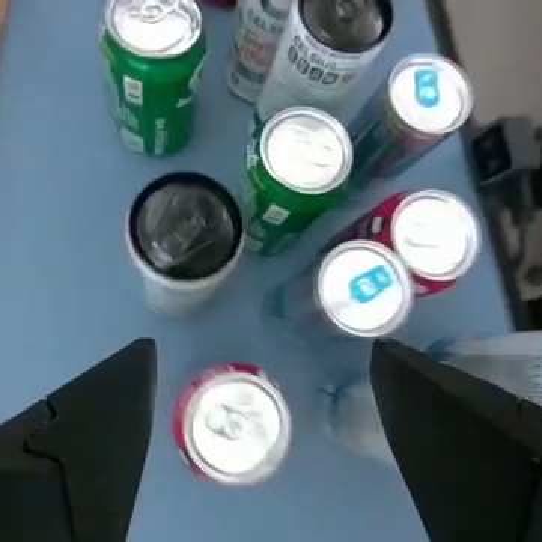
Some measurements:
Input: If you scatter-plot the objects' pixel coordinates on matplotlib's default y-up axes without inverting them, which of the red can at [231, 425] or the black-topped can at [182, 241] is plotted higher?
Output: The red can
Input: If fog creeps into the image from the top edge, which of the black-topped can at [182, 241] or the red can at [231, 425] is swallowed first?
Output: The black-topped can
